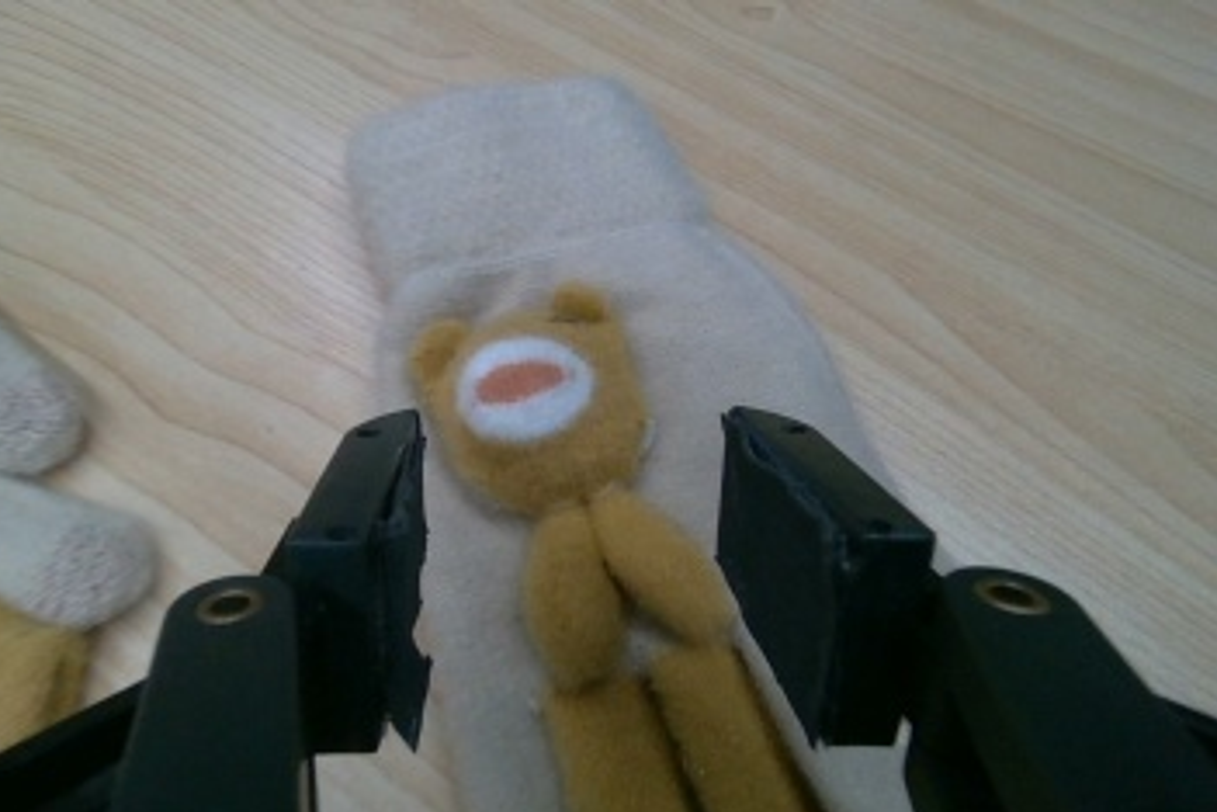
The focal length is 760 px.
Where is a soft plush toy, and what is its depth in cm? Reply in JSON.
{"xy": [532, 386], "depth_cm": 13.8}
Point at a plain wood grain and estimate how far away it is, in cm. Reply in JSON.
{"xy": [969, 161], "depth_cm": 19.4}
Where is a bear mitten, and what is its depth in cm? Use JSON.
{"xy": [525, 192], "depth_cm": 16.8}
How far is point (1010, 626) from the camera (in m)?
0.061
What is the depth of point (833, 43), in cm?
21.1
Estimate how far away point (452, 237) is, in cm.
16.1
